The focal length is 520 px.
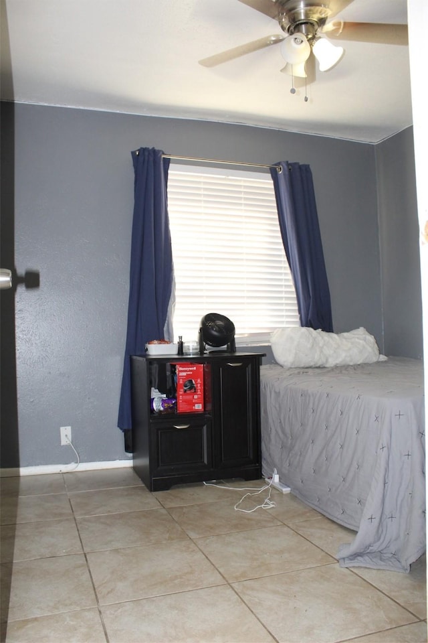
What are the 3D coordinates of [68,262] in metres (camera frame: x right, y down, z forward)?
(-1.02, -0.41, 3.61)

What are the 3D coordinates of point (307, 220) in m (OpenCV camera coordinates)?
(0.75, -0.82, 4.17)

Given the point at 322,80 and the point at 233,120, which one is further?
the point at 233,120

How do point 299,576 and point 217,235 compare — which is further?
point 217,235

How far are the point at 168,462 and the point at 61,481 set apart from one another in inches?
30.1

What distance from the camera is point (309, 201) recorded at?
165 inches

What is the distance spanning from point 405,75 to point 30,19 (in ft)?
7.66

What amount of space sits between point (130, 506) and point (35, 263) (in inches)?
69.5

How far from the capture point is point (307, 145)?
437cm

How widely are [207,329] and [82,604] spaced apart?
197 cm

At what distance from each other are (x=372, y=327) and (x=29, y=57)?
3.29 m

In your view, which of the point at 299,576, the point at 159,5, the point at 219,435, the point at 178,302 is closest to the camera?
the point at 299,576

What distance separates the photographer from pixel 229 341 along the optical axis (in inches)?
138

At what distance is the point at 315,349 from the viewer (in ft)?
11.6

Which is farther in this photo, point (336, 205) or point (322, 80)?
point (336, 205)

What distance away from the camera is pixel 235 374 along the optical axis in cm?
322

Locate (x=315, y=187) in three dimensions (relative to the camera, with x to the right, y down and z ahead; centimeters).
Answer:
(86, -113, 438)

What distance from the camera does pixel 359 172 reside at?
4.55 metres

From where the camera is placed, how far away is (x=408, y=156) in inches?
168

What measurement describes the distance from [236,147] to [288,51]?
1579mm

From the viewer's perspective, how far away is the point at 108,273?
371cm

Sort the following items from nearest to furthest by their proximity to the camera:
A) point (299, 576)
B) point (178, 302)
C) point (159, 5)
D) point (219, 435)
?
point (299, 576) → point (159, 5) → point (219, 435) → point (178, 302)

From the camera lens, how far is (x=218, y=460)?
10.3 ft
